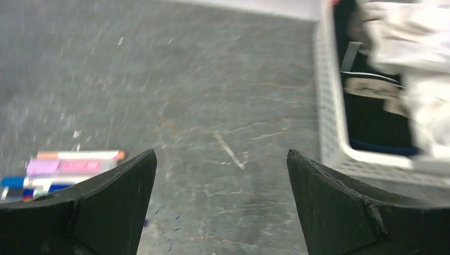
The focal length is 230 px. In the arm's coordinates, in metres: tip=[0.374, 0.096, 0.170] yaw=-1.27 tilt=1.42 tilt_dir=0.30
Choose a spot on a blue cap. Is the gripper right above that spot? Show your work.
Blue cap: at (13, 183)
Where the gripper would land: (224, 206)
Gap right in the image ≈ -0.275 m
Gap up in the image ≈ 0.028 m
Image right, in the arm's axes = (cos(yaw), sin(yaw)) = (cos(-1.27), sin(-1.27)) = (0.296, -0.955)
Image up, in the arm's axes = (-sin(yaw), cos(yaw)) = (0.955, 0.296)
Move = gap right * image right + gap up * image up = -0.275 * (0.296, -0.955) + 0.028 * (0.955, 0.296) = (-0.055, 0.271) m
New position = tip + move = (0.374, 0.096) + (-0.055, 0.271) = (0.319, 0.367) m
Length of the move = sqrt((-0.055)^2 + 0.271^2) = 0.277 m
Lined up (within 0.02 m)? 0.277 >= 0.02, so no
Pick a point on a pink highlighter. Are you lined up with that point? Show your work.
Pink highlighter: at (41, 167)
Where the gripper would land: (224, 206)
Gap right in the image ≈ -0.243 m
Gap up in the image ≈ 0.047 m
Image right, in the arm's axes = (cos(yaw), sin(yaw)) = (cos(-1.27), sin(-1.27)) = (0.296, -0.955)
Image up, in the arm's axes = (-sin(yaw), cos(yaw)) = (0.955, 0.296)
Move = gap right * image right + gap up * image up = -0.243 * (0.296, -0.955) + 0.047 * (0.955, 0.296) = (-0.027, 0.246) m
New position = tip + move = (0.374, 0.096) + (-0.027, 0.246) = (0.347, 0.342) m
Length of the move = sqrt((-0.027)^2 + 0.246^2) = 0.247 m
Lined up (within 0.02 m)? 0.247 >= 0.02, so no
